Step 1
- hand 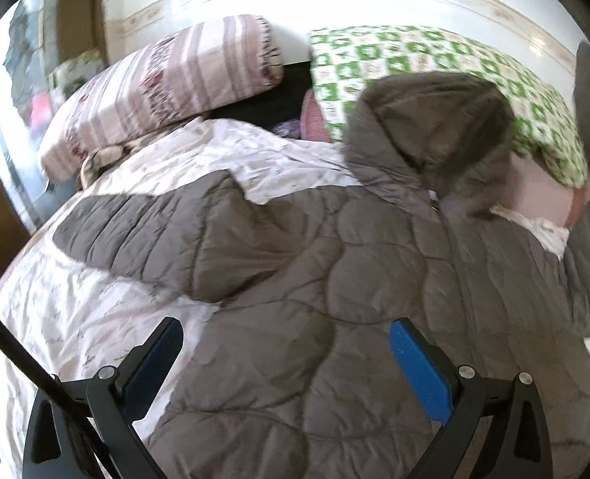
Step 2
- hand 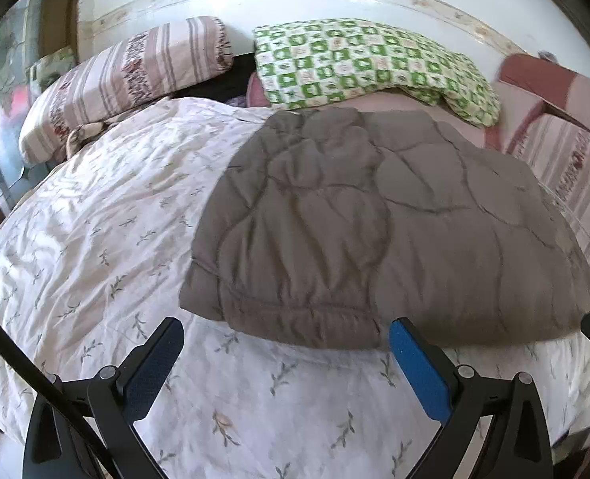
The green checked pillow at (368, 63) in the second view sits 0.447 metres from the camera.
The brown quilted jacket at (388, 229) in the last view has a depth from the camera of 0.154 metres.
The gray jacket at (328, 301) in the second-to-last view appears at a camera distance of 0.207 metres.
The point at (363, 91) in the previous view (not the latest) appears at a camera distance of 0.261 metres.
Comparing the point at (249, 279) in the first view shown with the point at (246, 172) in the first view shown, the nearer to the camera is the point at (249, 279) in the first view shown.
